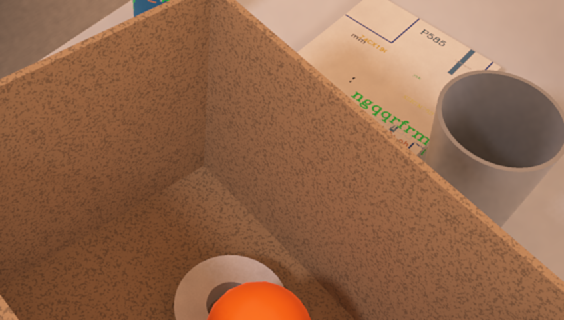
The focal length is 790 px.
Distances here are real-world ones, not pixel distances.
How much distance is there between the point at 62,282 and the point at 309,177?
0.178m

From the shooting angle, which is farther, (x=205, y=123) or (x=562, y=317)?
(x=205, y=123)

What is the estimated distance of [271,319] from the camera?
0.425 meters

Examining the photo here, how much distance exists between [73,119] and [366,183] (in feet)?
0.555

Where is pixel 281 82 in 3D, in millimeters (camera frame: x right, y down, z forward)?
(0, -44, 448)

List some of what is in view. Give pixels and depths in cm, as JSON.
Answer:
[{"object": "cup", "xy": [496, 135], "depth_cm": 55.4}]

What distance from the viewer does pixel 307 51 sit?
65.9cm

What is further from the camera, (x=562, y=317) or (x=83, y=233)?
(x=83, y=233)

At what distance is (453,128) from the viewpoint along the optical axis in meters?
0.550

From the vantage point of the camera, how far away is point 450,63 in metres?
0.668

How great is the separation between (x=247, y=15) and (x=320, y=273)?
181mm

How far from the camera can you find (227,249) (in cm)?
54.4

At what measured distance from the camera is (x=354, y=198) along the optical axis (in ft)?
1.472

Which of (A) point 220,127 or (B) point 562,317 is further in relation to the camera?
(A) point 220,127

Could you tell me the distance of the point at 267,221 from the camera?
21.64 inches

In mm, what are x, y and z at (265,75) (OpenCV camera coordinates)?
(-10, -49, 458)

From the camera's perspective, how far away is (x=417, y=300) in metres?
0.450

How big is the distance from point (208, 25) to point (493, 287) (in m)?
0.225
